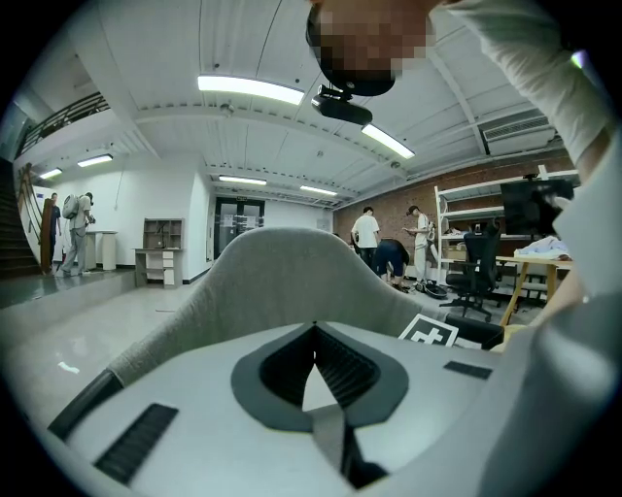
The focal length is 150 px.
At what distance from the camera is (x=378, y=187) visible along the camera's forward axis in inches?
163.56

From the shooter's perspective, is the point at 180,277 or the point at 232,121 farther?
the point at 180,277

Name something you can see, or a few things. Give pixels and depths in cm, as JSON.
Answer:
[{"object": "backrest", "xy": [282, 273], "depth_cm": 28.3}]

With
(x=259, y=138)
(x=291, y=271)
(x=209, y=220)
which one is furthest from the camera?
(x=209, y=220)

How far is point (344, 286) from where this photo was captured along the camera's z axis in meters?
0.302

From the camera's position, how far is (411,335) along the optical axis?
0.530 ft

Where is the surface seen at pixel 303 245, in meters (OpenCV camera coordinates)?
(-0.016, -0.009, 0.310)

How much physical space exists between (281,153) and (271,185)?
4.851 ft

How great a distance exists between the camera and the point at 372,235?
2771mm

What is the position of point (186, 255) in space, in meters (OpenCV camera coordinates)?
(-2.467, 0.128, 2.377)

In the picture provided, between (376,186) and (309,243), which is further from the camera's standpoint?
(376,186)

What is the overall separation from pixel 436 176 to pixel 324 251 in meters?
4.032

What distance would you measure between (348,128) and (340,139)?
25.0cm

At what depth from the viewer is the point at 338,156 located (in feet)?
9.933

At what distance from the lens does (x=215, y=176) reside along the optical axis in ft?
11.677

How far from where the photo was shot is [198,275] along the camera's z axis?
3.018m

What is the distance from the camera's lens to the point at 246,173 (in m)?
3.518

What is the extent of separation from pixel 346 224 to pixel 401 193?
7.792 feet
